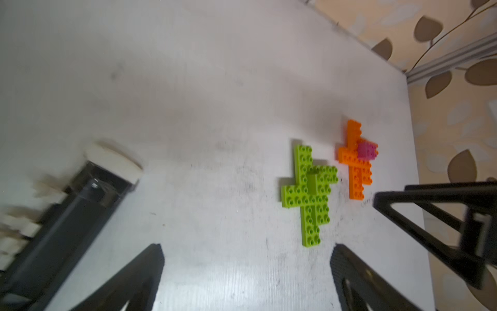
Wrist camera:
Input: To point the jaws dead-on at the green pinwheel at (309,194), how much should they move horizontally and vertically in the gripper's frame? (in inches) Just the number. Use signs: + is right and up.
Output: (+4, -4)
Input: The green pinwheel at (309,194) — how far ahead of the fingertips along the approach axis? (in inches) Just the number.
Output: 6
